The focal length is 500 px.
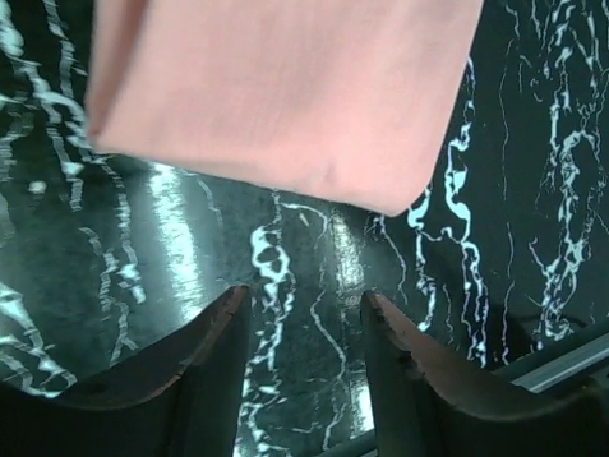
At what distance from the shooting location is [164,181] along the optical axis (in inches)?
12.01

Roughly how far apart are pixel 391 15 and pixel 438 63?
43 millimetres

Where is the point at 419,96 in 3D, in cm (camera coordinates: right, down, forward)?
(7.2, -8.3, 31.3)

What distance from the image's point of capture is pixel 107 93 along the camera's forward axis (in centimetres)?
26.3

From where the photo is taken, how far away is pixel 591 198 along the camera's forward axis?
1.597 ft

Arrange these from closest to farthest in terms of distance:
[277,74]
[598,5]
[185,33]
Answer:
[185,33], [277,74], [598,5]

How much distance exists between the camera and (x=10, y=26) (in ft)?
0.839

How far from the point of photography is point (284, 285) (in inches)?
14.06

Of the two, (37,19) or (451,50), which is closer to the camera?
(37,19)

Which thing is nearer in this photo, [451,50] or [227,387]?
[227,387]

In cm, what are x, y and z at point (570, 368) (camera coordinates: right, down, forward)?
(29.2, 15.4, 53.5)

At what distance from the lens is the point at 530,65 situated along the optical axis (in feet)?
1.359

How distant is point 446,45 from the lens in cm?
31.5

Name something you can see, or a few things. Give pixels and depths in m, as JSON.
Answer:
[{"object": "shirt", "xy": [285, 54], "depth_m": 0.279}]

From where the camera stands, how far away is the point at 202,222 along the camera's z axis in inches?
12.64

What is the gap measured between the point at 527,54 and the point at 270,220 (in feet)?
0.853

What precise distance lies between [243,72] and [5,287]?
0.589 ft

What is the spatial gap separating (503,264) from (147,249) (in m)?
0.315
